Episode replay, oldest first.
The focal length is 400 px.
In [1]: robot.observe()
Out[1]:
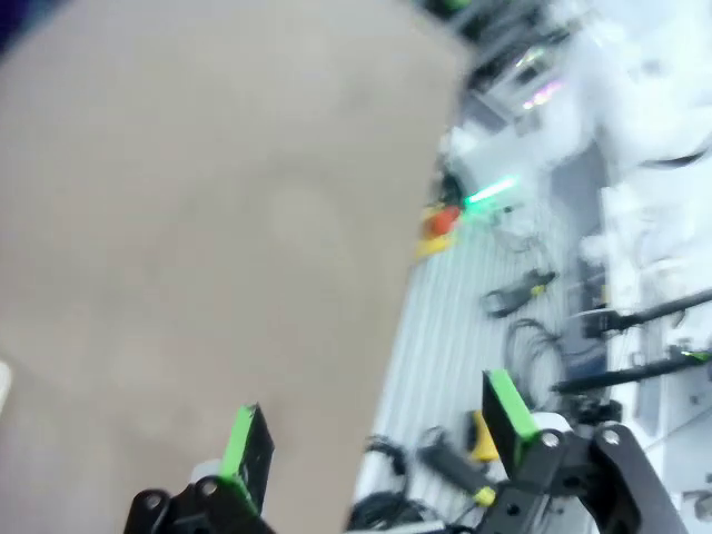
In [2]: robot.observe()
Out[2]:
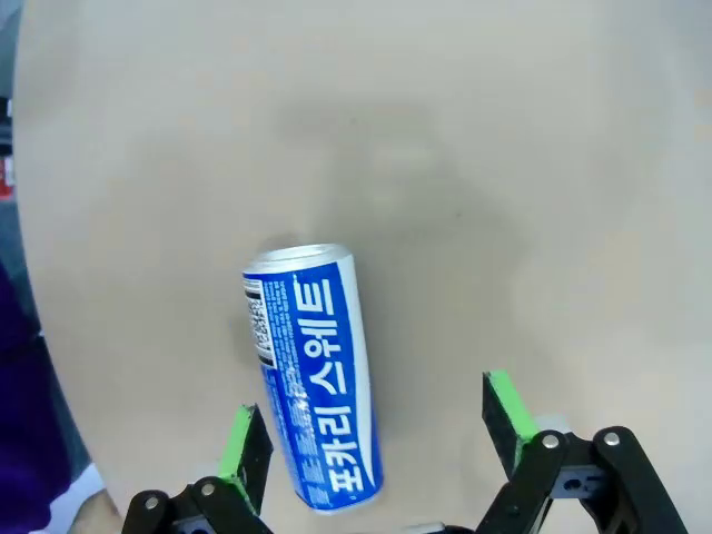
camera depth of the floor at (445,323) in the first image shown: 689 mm
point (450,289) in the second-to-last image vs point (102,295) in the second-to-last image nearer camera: point (102,295) in the second-to-last image
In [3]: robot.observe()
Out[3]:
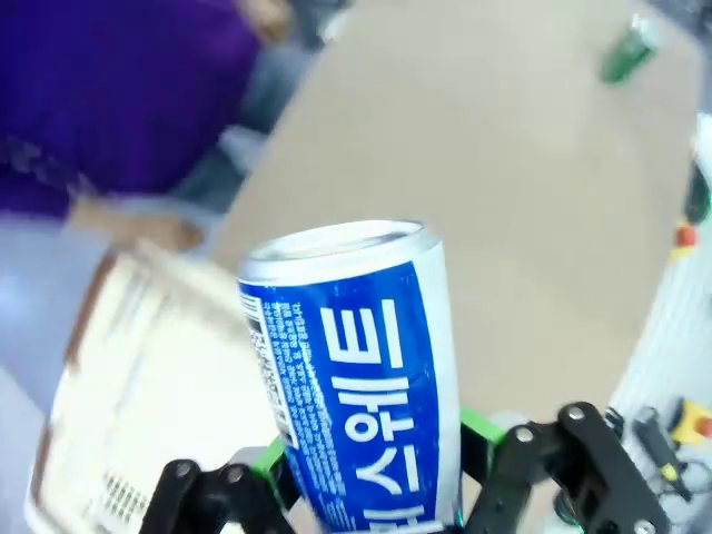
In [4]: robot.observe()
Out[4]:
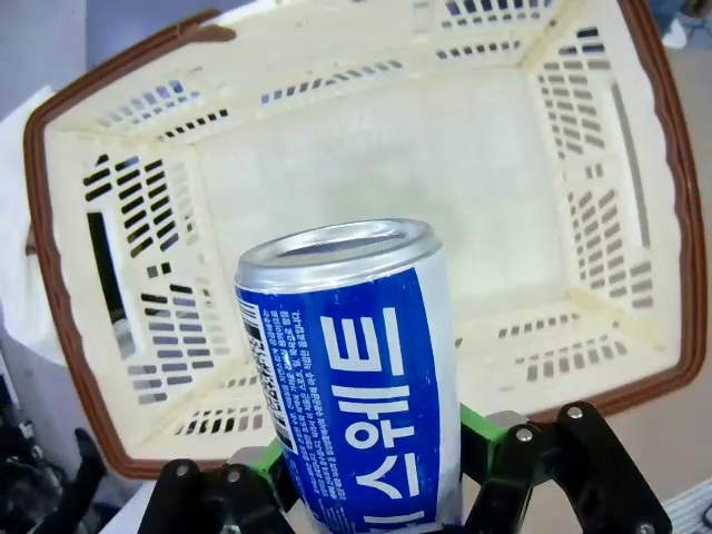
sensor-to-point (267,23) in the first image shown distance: 522 mm
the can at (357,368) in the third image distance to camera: 90 mm
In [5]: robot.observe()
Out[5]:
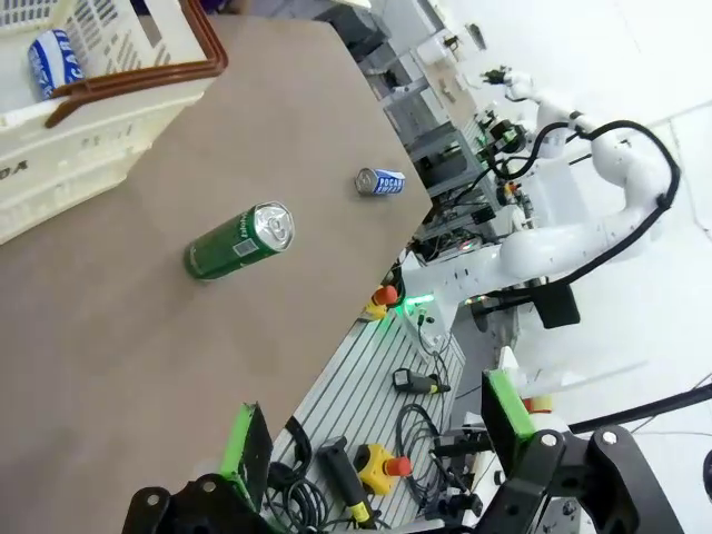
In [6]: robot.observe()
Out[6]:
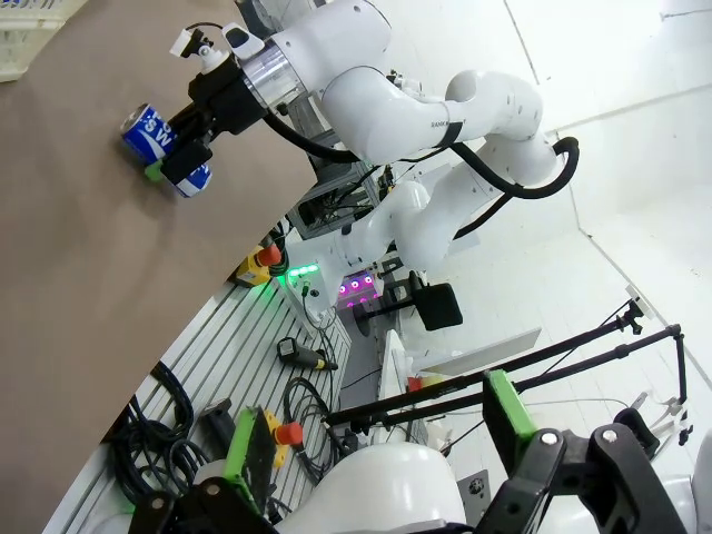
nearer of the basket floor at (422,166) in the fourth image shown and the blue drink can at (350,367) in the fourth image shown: the blue drink can
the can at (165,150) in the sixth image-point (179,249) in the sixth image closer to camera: the can at (165,150) in the sixth image
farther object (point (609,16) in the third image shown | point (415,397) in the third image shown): point (609,16) in the third image shown
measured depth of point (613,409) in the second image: 223 mm
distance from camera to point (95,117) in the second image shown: 196 mm
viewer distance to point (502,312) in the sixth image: 3993 mm
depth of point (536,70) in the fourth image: 299 mm
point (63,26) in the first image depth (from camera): 335 mm
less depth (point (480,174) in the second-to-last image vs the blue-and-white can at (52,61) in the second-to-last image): the blue-and-white can at (52,61) in the second-to-last image
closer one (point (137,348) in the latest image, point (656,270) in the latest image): point (137,348) in the latest image
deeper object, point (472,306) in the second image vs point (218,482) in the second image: point (472,306) in the second image
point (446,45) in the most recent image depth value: 4035 mm
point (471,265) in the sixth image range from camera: 5081 mm
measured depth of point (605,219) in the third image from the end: 259 mm
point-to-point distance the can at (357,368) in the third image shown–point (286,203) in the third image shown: 449 mm
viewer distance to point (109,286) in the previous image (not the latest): 341 mm
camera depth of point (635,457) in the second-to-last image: 78 mm
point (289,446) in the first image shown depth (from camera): 370 mm
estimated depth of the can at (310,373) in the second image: 173 mm
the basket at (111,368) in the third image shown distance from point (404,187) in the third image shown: 437 mm
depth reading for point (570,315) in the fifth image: 3208 mm
